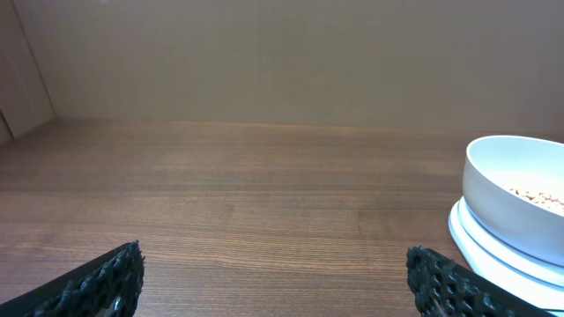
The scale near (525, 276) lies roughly 29 cm from the fingertips.
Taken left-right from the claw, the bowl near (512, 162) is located 28 cm right.
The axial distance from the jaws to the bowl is 24 cm.
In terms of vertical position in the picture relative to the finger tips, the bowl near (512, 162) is further up.
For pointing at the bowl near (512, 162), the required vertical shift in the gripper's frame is down.
